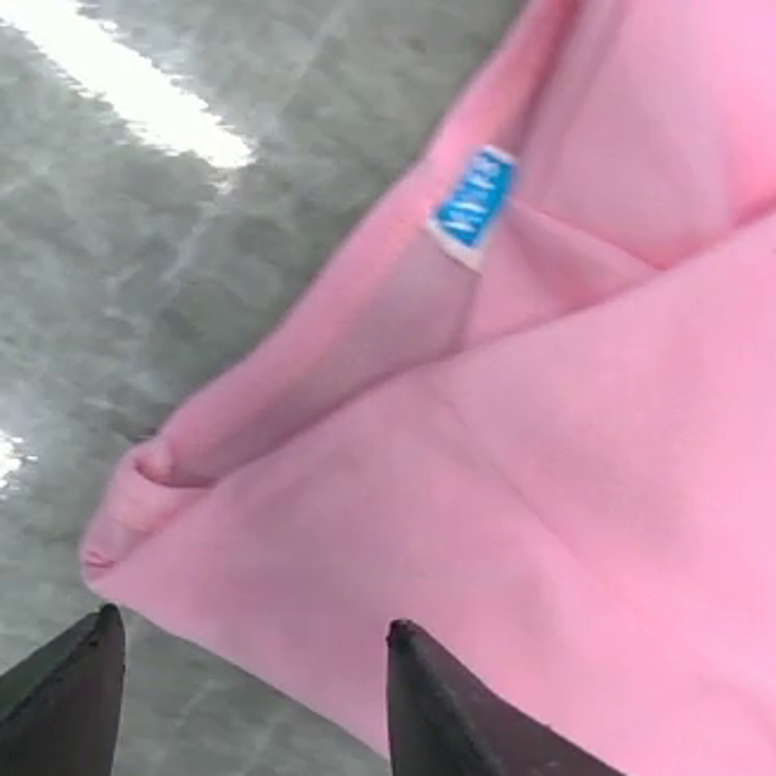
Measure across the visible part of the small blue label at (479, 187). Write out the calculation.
Real size: about 2.4 cm
Edge pixels: (448, 250), (498, 151)
Size in the image = sqrt((498 - 448)^2 + (250 - 151)^2) = 111 px
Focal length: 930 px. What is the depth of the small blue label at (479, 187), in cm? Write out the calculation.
Depth = focal length * real size / size in the image = 930 * 2.4 / 111 = 20.1 cm
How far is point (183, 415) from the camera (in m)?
0.220
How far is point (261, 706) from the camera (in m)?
0.249
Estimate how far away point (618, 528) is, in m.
0.247
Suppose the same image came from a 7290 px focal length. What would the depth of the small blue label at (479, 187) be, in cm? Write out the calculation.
Depth = focal length * real size / size in the image = 7290 * 2.4 / 111 = 157.6 cm
